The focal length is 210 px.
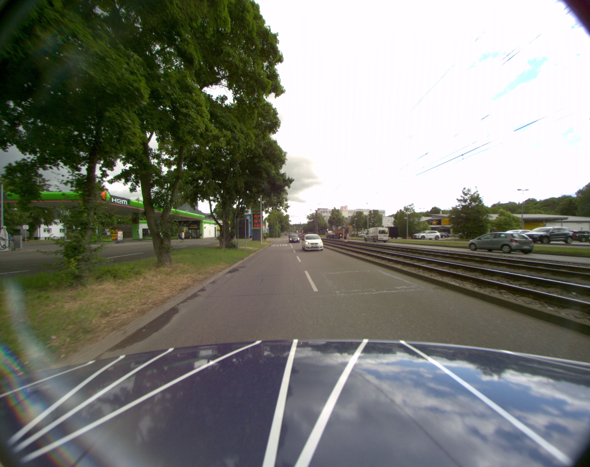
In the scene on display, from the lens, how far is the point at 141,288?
5.63m

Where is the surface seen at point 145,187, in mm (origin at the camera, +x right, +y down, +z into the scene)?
(-5604, -1805, 7689)

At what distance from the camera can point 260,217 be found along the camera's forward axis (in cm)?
3432

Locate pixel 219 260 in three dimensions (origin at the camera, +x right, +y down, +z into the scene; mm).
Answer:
(-4070, 1282, 10983)

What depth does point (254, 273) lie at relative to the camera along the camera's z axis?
29.6 feet

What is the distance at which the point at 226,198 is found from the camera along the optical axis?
594 inches

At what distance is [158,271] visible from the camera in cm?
744

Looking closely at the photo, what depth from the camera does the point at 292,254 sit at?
16.7m

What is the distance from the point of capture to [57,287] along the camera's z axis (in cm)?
450

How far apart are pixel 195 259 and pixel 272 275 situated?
459 cm

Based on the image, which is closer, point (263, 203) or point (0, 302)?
point (0, 302)

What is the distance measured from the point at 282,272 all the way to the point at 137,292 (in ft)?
17.1

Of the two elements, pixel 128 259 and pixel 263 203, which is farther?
pixel 263 203

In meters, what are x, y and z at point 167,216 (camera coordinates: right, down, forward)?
(-4.99, -0.74, 8.01)

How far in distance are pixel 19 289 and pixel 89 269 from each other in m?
1.54

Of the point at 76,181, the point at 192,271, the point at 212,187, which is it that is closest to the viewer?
the point at 76,181

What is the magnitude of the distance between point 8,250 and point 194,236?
3390 centimetres

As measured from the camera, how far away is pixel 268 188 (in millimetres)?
16509

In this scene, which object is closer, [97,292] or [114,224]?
[97,292]

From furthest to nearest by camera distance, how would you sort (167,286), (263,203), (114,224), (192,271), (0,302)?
(114,224) > (263,203) > (192,271) > (167,286) > (0,302)

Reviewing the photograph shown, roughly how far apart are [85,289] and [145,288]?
1197 millimetres

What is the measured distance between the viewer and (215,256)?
11.9 metres

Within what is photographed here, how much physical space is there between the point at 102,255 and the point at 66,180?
1771 mm
